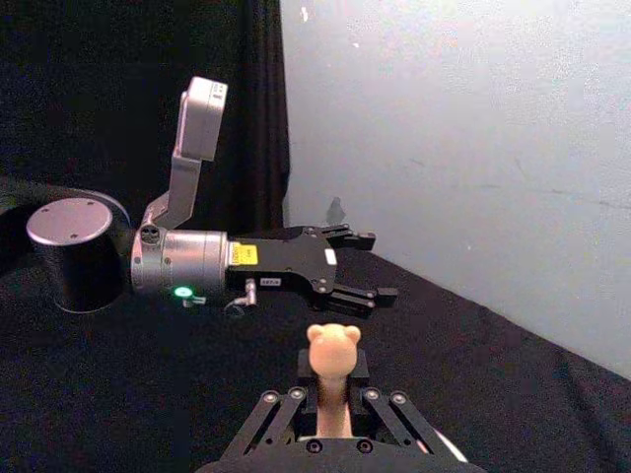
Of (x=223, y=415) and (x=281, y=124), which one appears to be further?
(x=281, y=124)

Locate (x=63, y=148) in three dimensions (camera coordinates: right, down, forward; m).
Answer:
(-0.531, -0.188, 0.818)

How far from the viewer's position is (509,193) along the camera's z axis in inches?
19.61

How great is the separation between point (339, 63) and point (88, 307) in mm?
632

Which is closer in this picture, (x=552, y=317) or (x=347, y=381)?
(x=347, y=381)

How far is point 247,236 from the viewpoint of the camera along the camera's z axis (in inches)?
33.73

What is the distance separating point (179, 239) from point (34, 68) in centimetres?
70.1

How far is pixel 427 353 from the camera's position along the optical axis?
17.65 inches

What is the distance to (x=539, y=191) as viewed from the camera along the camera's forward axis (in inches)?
18.29

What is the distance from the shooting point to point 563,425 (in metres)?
0.346

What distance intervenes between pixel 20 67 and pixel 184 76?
30.9 cm

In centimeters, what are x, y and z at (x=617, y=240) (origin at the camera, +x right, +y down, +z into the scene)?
(32.0, 0.4, 40.4)

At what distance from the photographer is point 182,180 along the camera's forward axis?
27.1 centimetres

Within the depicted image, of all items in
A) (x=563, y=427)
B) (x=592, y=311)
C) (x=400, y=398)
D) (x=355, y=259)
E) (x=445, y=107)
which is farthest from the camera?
(x=355, y=259)

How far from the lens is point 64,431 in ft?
1.090

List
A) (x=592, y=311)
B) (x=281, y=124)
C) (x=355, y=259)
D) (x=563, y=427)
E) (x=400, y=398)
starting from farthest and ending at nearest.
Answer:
1. (x=281, y=124)
2. (x=355, y=259)
3. (x=592, y=311)
4. (x=563, y=427)
5. (x=400, y=398)

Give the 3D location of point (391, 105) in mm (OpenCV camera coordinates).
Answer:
(133, -221, 653)

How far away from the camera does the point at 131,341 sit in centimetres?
45.9

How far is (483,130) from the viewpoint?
0.516 m

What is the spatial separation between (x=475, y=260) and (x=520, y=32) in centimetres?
29.6

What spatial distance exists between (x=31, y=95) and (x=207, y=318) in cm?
63.1

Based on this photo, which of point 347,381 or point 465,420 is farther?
point 465,420

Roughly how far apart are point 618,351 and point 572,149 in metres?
0.226
